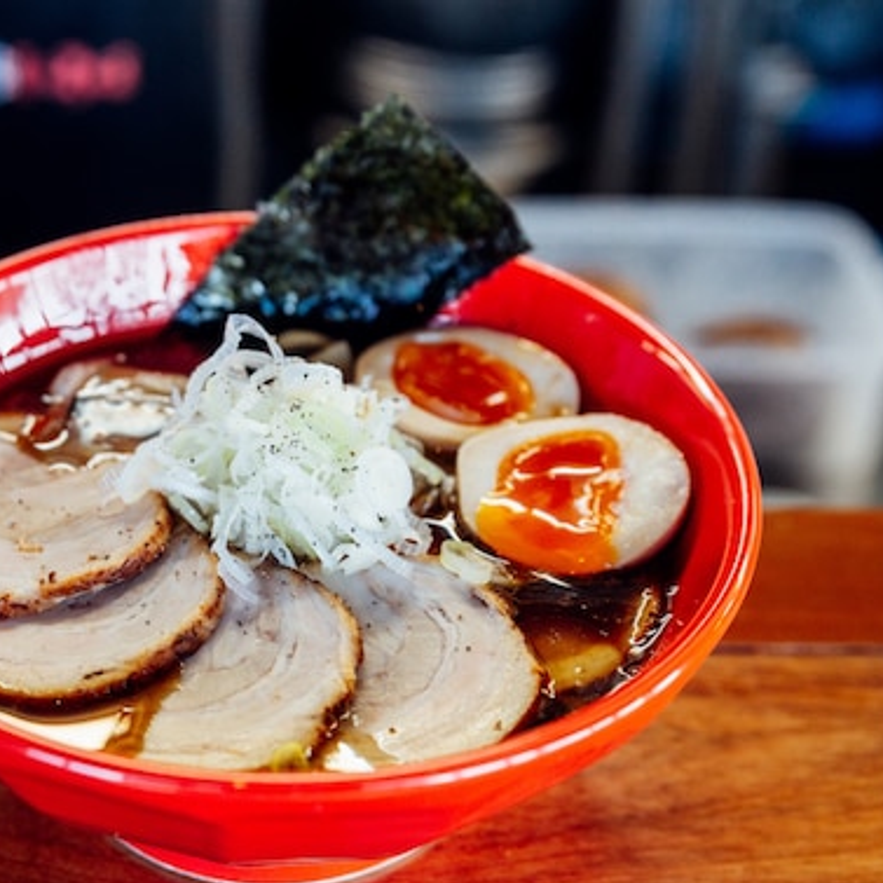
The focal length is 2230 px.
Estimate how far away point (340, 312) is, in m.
0.579
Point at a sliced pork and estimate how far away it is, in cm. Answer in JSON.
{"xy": [73, 635], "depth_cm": 47.7}
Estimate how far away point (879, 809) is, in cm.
50.3
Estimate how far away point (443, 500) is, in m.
0.535
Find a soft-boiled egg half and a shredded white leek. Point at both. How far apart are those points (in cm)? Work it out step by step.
Soft-boiled egg half: at (572, 493), depth ≈ 52.6 cm
Shredded white leek: at (284, 462), depth ≈ 50.0 cm
Offset in the image plane ≈ 6.8 cm
Depth offset = 52.6 − 50.0 = 2.6 cm
Total distance = √(offset in the image plane² + depth offset²) = √(6.8² + 2.6²) = 7.3 cm
